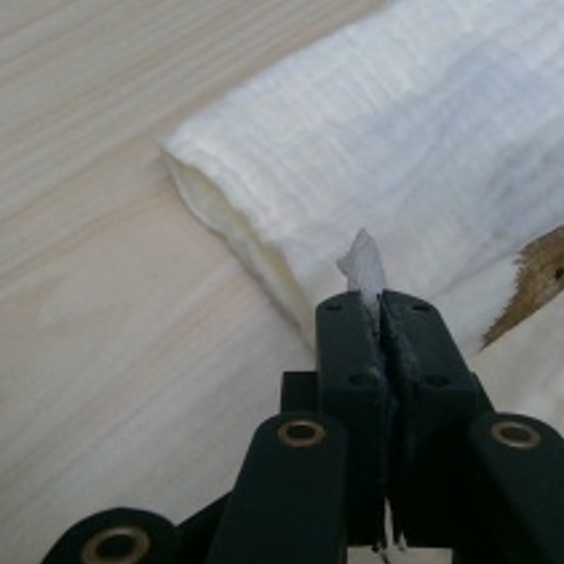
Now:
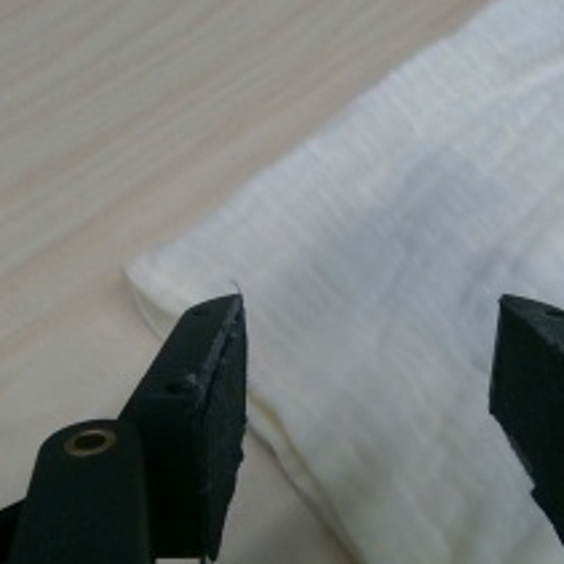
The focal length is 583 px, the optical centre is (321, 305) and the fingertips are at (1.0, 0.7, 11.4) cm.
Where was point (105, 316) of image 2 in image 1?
[157, 215]
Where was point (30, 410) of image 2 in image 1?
[86, 306]
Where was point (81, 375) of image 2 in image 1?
[135, 276]
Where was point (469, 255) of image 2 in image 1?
[503, 142]
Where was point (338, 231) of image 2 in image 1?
[368, 109]
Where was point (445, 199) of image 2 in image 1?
[485, 88]
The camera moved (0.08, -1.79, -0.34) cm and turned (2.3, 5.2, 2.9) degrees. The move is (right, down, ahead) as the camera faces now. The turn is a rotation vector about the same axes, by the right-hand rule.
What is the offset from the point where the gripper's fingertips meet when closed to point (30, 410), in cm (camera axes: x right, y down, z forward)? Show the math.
In image 1: (86, 306)
Lens distortion: small
With the camera's turn undone = (86, 306) rotated by (-2.3, -5.2, -2.9) degrees = (23, 344)
Disparity in y = 344 - 410 = -66 px
Pixels from centre = 344 - 305 = 39 px
Depth = (focal length · move down - pixels from centre · move ahead) / disparity = (583 · (-1.79) - 39 · (-0.34)) / (-66) = (-1043.57 - (-13.26)) / (-66) = -1030.31 / (-66) = 15.6 cm
Right of the camera = (x - centre x) · depth / focal length = (30 - 321) · 15.6 / 583 = -7.8 cm
Down from the camera = (y - centre y) · depth / focal length = (410 - 305) · 15.6 / 583 = 2.8 cm
From the fingertips = (right, down, depth) - fingertips = (-7.8, 2.8, 15.6) - (1.0, 0.7, 11.4) = (-8.8, 2.1, 4.2) cm
Between the fingers? no
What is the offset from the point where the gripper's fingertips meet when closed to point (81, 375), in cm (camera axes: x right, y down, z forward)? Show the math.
In image 1: (135, 276)
Lens distortion: small
With the camera's turn undone = (135, 276) rotated by (-2.3, -5.2, -2.9) degrees = (74, 310)
Disparity in y = 310 - 375 = -65 px
Pixels from centre = 310 - 305 = 5 px
Depth = (focal length · move down - pixels from centre · move ahead) / disparity = (583 · (-1.79) - 5 · (-0.34)) / (-65) = (-1043.57 - (-1.7)) / (-65) = -1041.87 / (-65) = 16.0 cm
Right of the camera = (x - centre x) · depth / focal length = (81 - 321) · 16.0 / 583 = -6.6 cm
Down from the camera = (y - centre y) · depth / focal length = (375 - 305) · 16.0 / 583 = 1.9 cm
From the fingertips = (right, down, depth) - fingertips = (-6.6, 1.9, 16.0) - (1.0, 0.7, 11.4) = (-7.6, 1.2, 4.6) cm
Between the fingers? no
